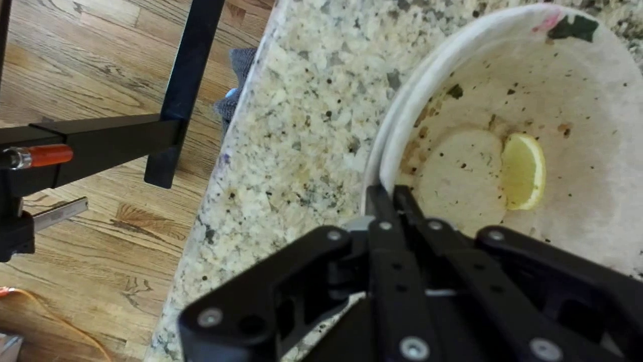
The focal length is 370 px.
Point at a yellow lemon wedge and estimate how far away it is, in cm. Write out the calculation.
Pixel: (524, 171)
Endpoints: (523, 133), (523, 209)
Span in pixels = 209 - 133 = 76 px
Physical span ≈ 4.8 cm
Depth = focal length * physical span / span in pixels = 370 * 4.8 / 76 = 23.4 cm
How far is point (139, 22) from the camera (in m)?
1.098
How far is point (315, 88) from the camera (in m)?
0.258
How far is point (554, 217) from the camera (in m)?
0.234
